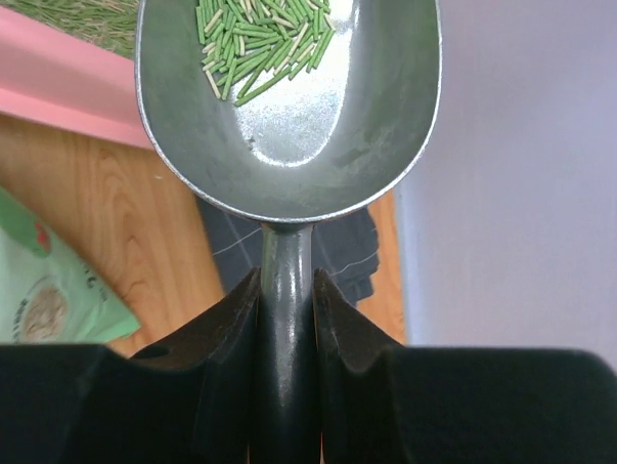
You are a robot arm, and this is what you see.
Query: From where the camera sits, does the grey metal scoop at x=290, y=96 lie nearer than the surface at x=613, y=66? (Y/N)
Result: Y.
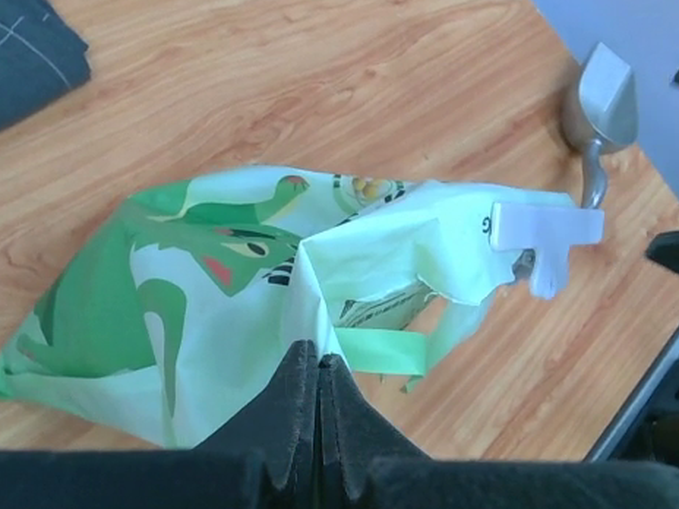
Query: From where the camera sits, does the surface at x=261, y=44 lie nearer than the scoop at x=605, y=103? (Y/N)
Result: Y.
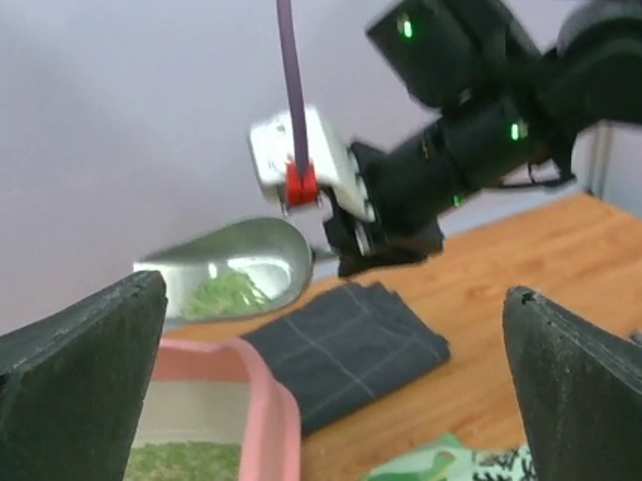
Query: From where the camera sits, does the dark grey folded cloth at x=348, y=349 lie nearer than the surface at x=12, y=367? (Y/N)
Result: N.
